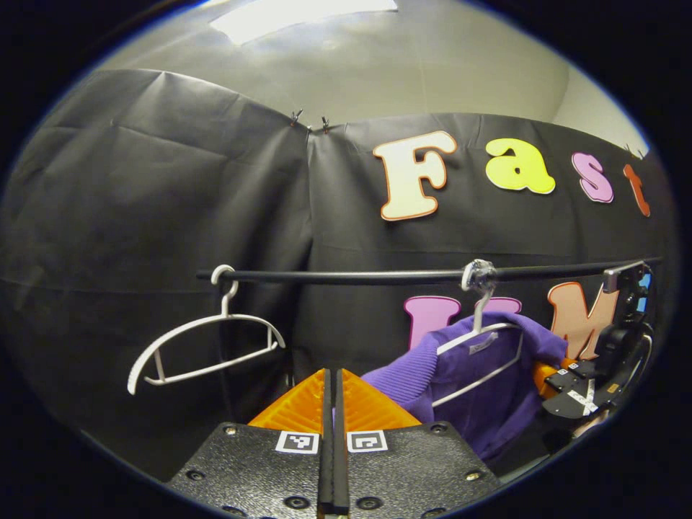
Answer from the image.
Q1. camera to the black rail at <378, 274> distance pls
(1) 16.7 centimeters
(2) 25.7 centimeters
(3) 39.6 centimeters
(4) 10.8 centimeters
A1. (2)

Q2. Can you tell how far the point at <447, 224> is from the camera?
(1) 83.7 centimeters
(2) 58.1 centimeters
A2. (2)

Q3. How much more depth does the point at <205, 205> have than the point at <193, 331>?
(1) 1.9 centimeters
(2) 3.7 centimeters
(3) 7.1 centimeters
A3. (3)

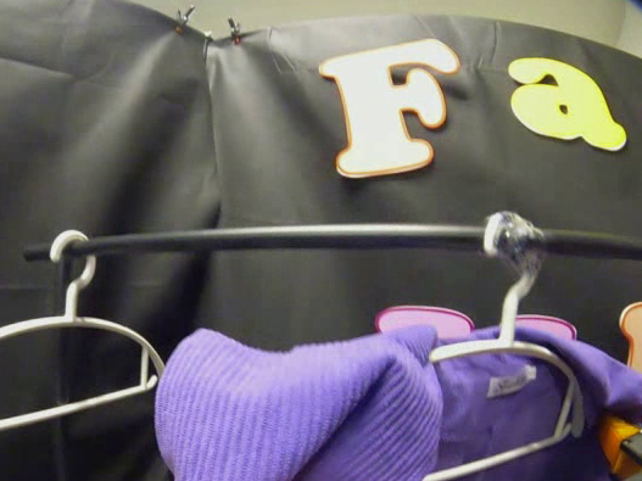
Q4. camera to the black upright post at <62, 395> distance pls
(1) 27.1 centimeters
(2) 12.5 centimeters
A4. (1)

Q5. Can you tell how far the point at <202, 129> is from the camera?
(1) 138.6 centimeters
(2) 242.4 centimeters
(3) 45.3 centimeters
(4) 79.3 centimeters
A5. (4)

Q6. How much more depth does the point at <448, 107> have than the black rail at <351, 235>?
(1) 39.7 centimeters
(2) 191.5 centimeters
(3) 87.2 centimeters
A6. (1)

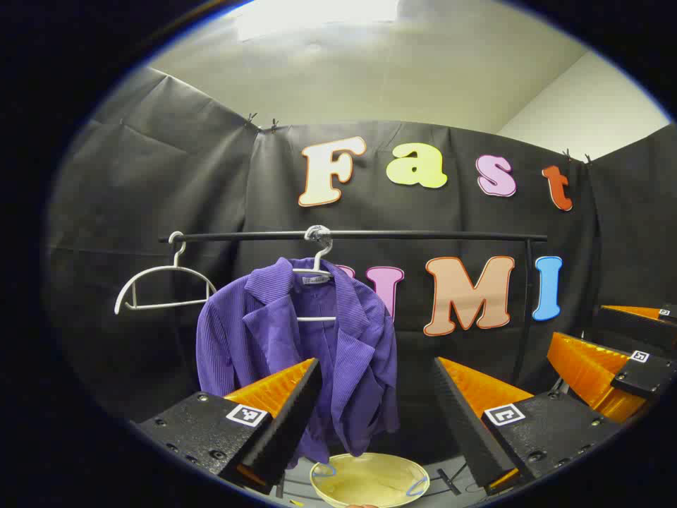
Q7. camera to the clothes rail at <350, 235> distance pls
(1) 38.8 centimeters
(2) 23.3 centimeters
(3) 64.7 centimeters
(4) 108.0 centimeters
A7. (1)

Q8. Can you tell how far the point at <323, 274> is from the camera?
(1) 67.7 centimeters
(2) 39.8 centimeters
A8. (2)

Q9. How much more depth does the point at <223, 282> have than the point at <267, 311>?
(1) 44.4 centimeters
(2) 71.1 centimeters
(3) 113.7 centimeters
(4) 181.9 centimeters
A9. (1)

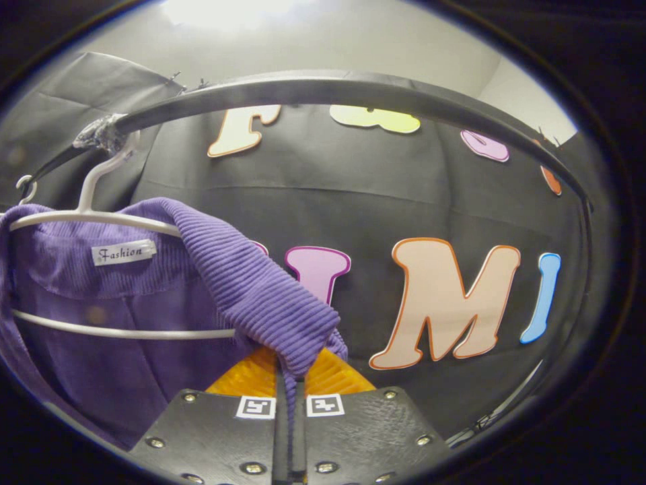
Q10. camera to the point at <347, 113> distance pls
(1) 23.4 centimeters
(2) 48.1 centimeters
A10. (2)

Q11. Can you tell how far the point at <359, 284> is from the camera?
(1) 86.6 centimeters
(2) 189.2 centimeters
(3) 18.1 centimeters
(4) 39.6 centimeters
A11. (4)

